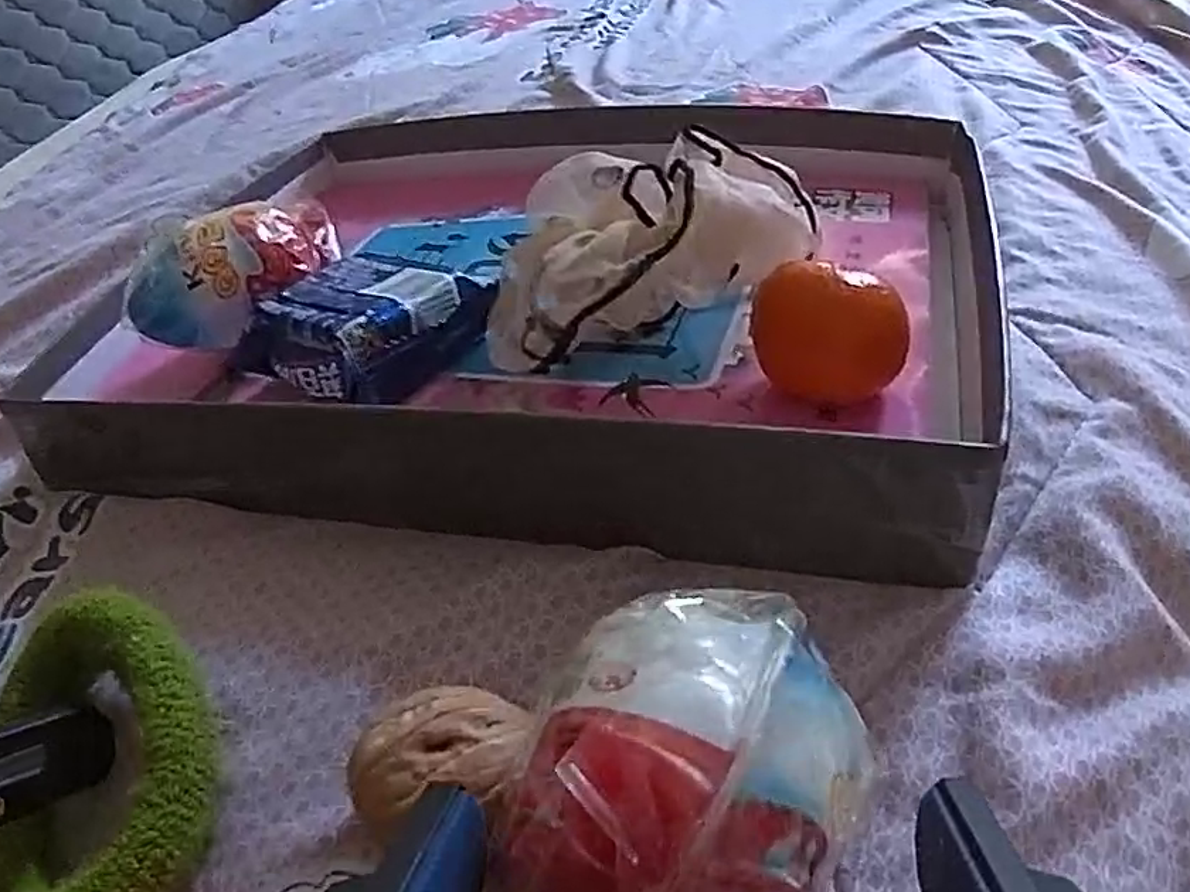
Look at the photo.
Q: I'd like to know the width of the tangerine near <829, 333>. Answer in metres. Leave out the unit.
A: 0.040
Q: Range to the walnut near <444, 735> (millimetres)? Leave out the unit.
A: 136
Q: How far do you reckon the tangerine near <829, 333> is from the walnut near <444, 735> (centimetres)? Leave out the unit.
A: 13.0
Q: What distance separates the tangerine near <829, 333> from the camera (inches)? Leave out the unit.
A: 8.0
